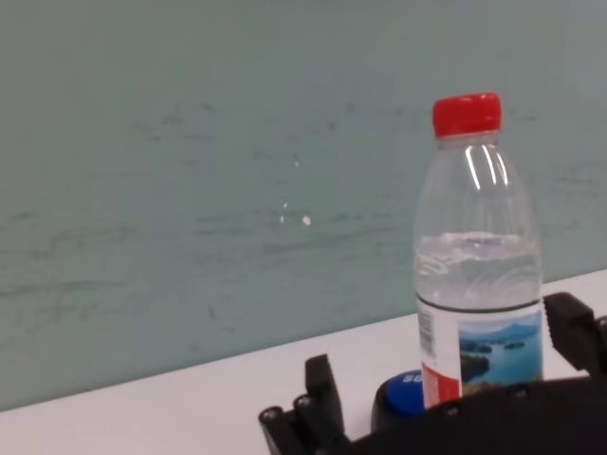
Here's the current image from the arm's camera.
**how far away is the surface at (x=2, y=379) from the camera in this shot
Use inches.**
19.1 in.

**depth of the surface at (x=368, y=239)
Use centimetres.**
60.5 cm.

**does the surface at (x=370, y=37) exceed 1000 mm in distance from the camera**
No.

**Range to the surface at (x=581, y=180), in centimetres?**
71.3 cm.

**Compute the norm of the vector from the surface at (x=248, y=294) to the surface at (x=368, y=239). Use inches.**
5.6 in.

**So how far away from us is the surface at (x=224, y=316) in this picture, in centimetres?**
55.4 cm.

